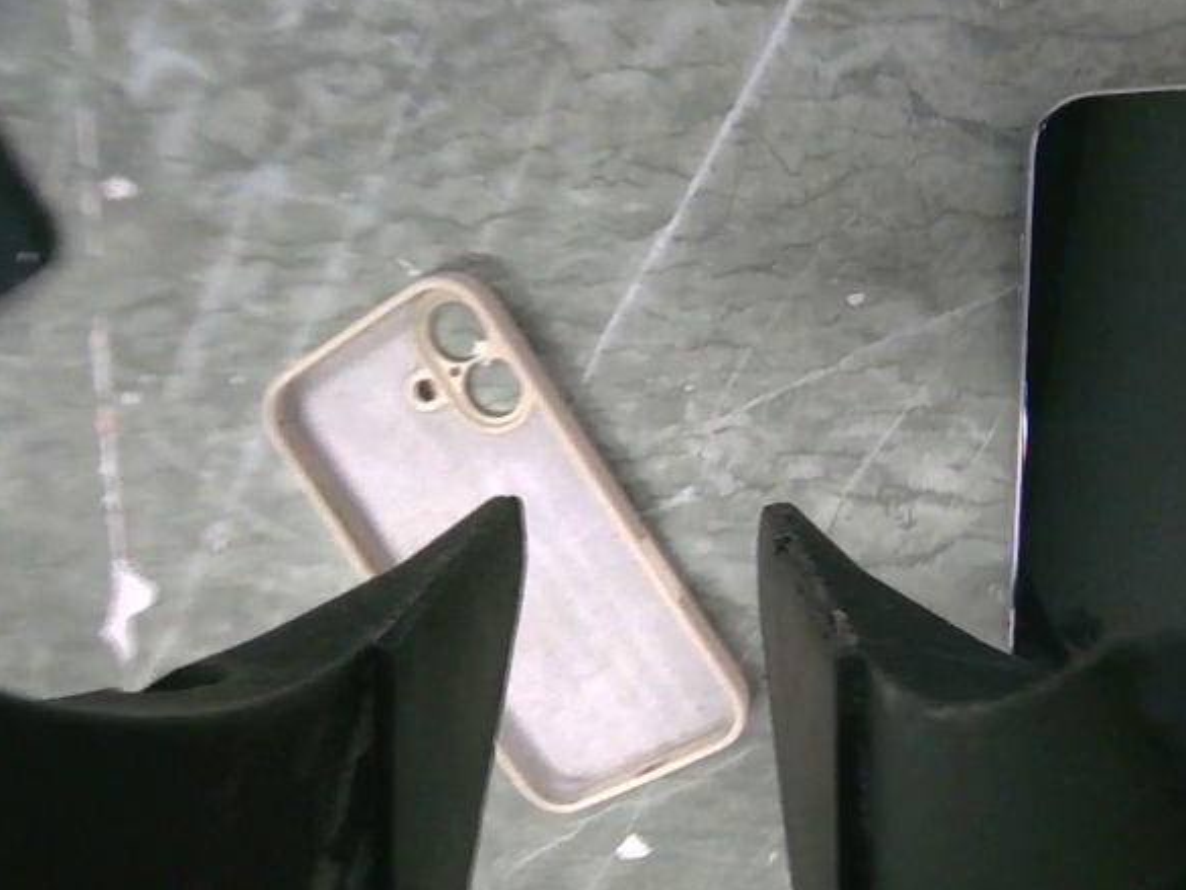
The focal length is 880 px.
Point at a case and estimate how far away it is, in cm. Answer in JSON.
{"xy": [410, 436], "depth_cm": 24.7}
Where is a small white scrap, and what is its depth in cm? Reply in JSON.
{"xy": [118, 187], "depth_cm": 24.1}
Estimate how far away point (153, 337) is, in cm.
25.1
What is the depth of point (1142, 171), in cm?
19.4
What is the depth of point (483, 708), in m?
0.122
